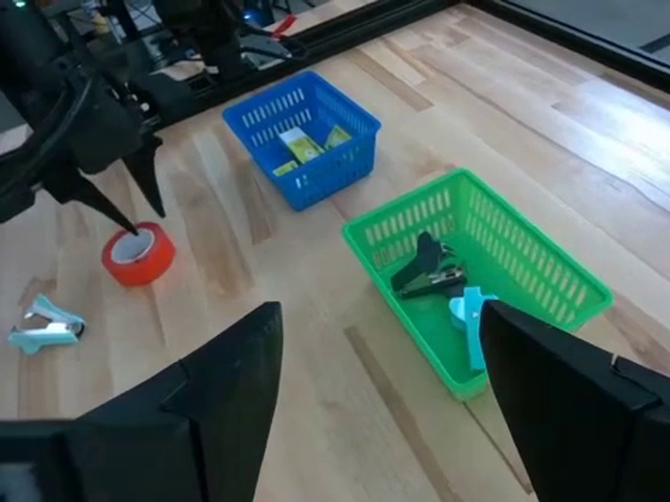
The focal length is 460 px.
finger alignment to the pale teal remover at [48, 332] (centimetres) ... 26.7 left / 14.5 down
the pale teal remover at [48, 332] along-axis offset from the fingertips (centimetres) ... 23.7
